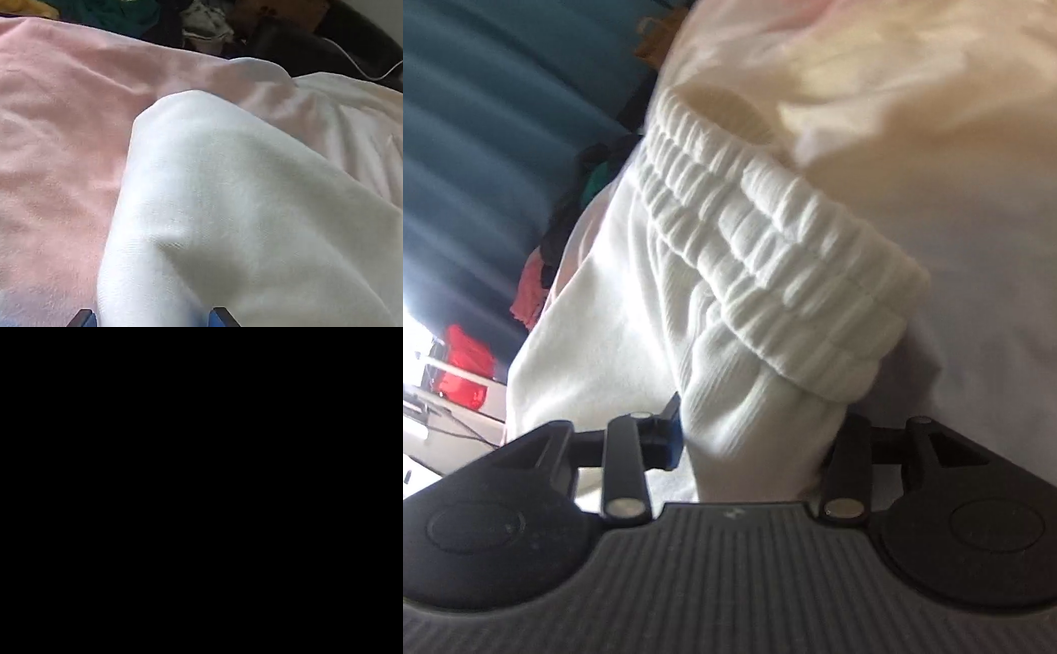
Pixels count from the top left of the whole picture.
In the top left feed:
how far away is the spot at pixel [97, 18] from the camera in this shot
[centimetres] About 83.7 cm.
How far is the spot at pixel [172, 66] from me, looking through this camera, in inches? About 13.2 in.
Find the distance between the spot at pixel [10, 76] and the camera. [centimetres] About 23.9 cm.
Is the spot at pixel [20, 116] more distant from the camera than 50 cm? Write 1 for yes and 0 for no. 0
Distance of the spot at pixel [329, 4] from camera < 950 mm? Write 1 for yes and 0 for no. 0
